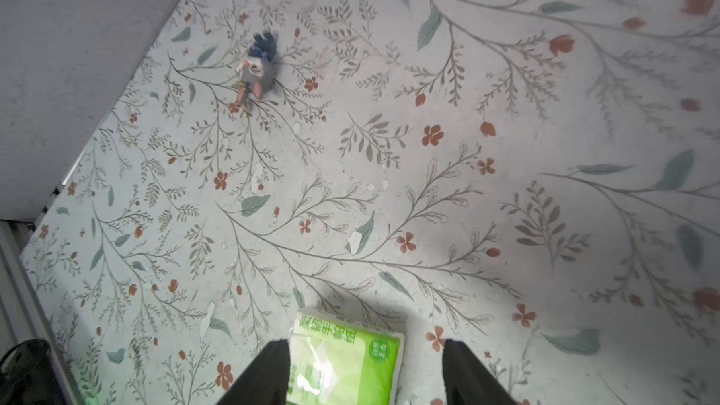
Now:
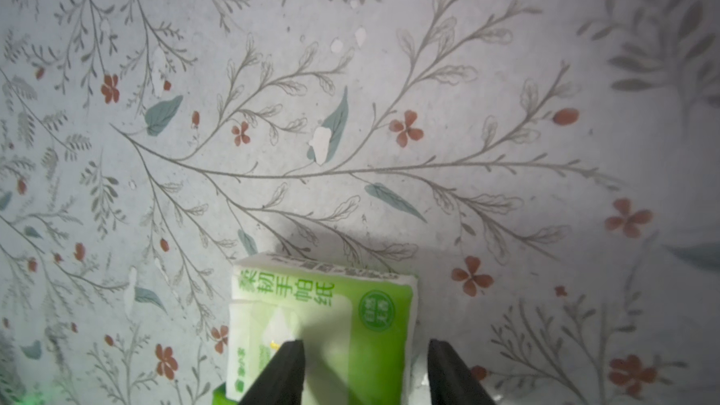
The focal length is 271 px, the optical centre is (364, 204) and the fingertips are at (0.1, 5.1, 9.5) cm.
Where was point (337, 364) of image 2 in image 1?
[352, 381]
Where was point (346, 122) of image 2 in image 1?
[371, 232]
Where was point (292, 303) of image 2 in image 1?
[331, 340]
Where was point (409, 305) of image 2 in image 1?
[398, 350]
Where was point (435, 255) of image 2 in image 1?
[417, 322]
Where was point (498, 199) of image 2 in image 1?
[455, 293]
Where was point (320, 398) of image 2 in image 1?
[340, 402]
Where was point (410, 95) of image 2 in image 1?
[410, 223]
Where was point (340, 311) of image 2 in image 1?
[358, 348]
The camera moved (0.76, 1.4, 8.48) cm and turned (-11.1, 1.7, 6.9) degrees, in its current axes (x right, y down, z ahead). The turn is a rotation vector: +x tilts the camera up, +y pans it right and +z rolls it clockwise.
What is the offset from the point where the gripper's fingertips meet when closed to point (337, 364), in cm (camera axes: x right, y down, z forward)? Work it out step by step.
In image 1: (352, 381)
Lens distortion: small, but non-square pixels can throw off triangulation
Estimated depth ≈ 9.4 cm
Right of the camera ≈ -1.0 cm
Down from the camera ≈ 5.2 cm
Offset = (right, down, depth) − fingertips = (-1.0, 5.2, 9.4) − (0.1, 5.1, 9.5) = (-1.1, 0.1, -0.1) cm
If I closed now, would that point be between the fingertips? yes
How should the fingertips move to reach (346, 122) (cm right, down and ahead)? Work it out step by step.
In image 1: (371, 232)
Lens distortion: small, but non-square pixels can throw off triangulation
Estimated depth ≈ 12.5 cm
Right of the camera ≈ -0.8 cm
Down from the camera ≈ -3.5 cm
Offset = (right, down, depth) − fingertips = (-0.8, -3.5, 12.5) − (0.1, 5.1, 9.5) = (-0.9, -8.6, 3.0) cm
If I closed now, would that point be between the fingertips? no
